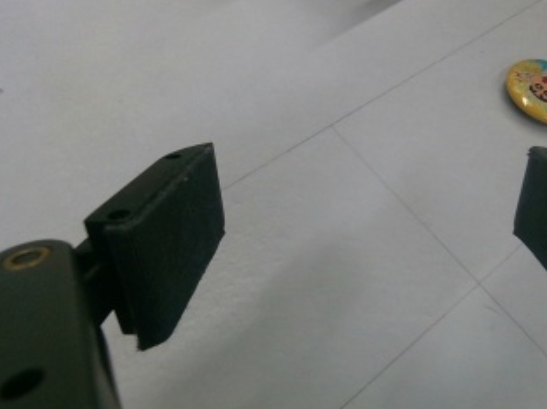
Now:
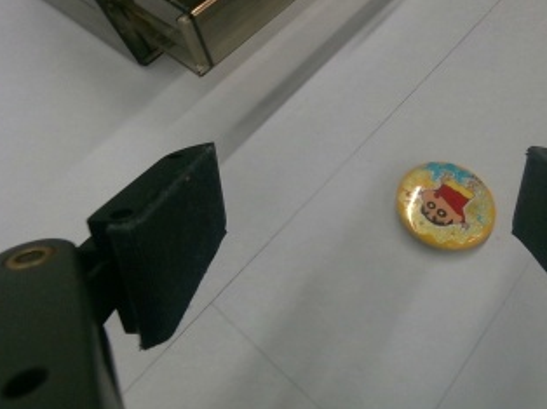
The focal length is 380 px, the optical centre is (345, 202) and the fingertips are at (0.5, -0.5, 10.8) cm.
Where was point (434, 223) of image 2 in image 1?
[541, 99]
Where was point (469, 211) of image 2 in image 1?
out of view
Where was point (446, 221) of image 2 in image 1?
out of view
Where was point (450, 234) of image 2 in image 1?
out of view
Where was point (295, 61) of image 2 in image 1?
out of view
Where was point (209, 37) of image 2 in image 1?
out of view
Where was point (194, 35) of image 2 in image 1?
out of view
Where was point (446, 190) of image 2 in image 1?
out of view
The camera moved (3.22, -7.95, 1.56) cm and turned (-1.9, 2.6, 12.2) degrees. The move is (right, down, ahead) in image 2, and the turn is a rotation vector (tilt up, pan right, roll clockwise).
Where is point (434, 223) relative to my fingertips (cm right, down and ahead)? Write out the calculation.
In image 1: (541, 99)
Lens distortion: small
With the camera's turn undone = (541, 99) rotated by (1.9, -2.6, -12.2) degrees = (495, 51)
Shift in y = 51 - 223 = -172 px
Pixels from centre = 51 - 202 = -151 px
Depth = (focal length * move down - pixels from centre * move ahead) / shift = (380 * (-7.95) - (-151) * 1.56) / (-172) = (-3021 - (-235.56)) / (-172) = -2785.44 / (-172) = 16.2 cm
Right of the camera = (x - centre x) * depth / focal length = (434 - 345) * 16.2 / 380 = 3.8 cm
Down from the camera = (y - centre y) * depth / focal length = (223 - 202) * 16.2 / 380 = 0.9 cm
From the fingertips = (right, down, depth) - fingertips = (3.8, 0.9, 16.2) - (0.5, -0.5, 10.8) = (3.3, 1.4, 5.4) cm
Between the fingers? no
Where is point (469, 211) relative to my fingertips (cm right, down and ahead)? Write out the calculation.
In image 1: out of view, so can't triangulate
Depth by eye ≈ 16.4 cm
Right of the camera = (x - centre x) * depth / focal length = (469 - 345) * 16.4 / 380 = 5.4 cm
Down from the camera = (y - centre y) * depth / focal length = (211 - 202) * 16.4 / 380 = 0.4 cm
From the fingertips = (right, down, depth) - fingertips = (5.4, 0.4, 16.4) - (0.5, -0.5, 10.8) = (4.9, 0.9, 5.6) cm
Between the fingers? no
